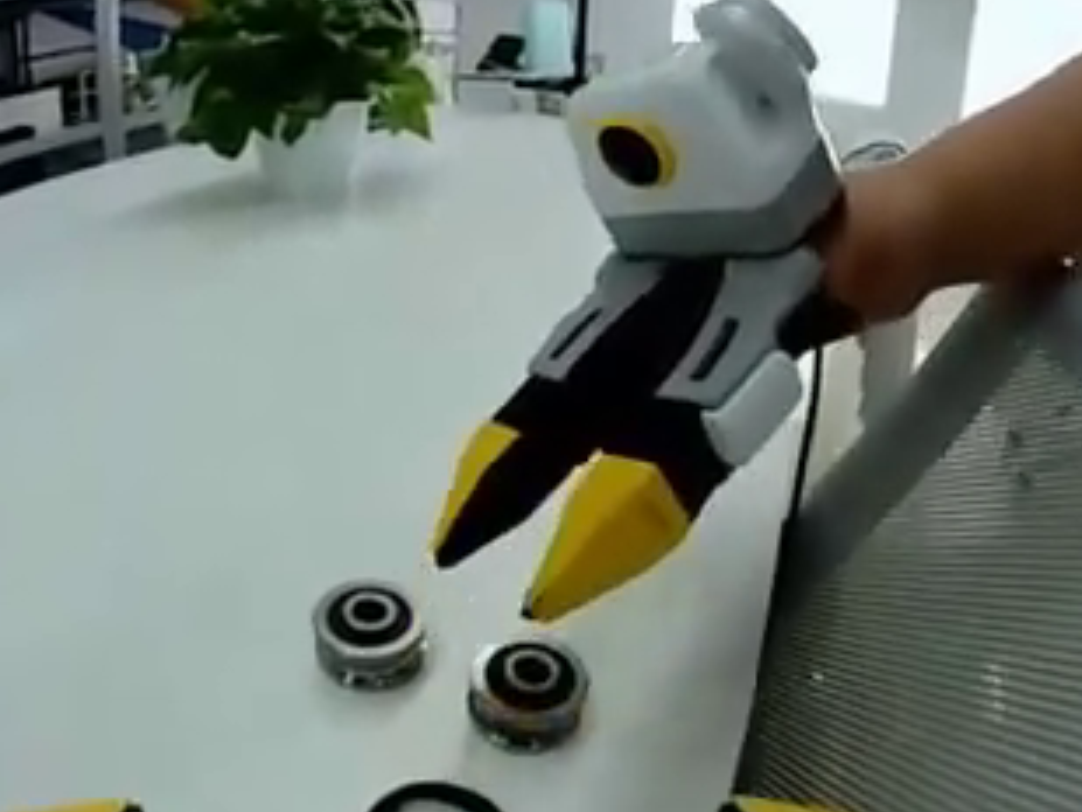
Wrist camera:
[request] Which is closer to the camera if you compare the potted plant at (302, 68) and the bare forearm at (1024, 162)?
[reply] the bare forearm
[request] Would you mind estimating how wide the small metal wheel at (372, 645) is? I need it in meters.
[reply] approximately 0.039 m
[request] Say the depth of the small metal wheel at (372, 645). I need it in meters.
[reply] approximately 0.262 m
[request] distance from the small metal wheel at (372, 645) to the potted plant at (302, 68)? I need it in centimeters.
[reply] approximately 74.1 cm
